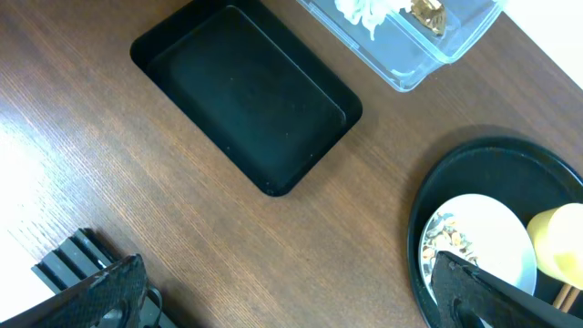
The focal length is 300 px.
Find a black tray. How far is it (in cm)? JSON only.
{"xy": [238, 72], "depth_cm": 42.2}
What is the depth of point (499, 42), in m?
0.527
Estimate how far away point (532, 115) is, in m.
0.509
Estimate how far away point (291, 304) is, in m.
0.375
